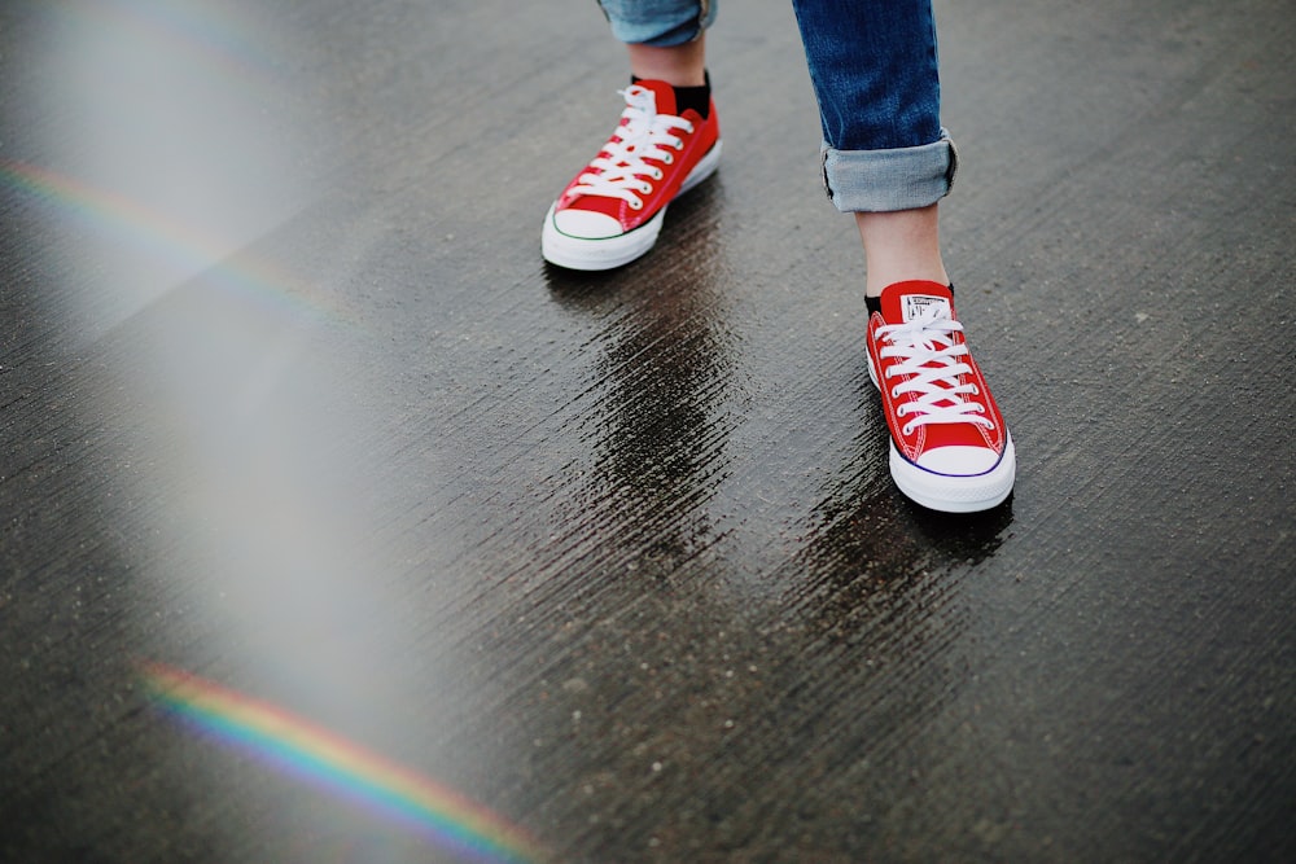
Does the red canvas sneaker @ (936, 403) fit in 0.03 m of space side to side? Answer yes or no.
no
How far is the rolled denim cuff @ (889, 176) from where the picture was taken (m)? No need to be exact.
Roughly 1.4 m.
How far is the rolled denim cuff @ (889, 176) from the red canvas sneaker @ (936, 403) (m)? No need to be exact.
It comes to 0.2 m.
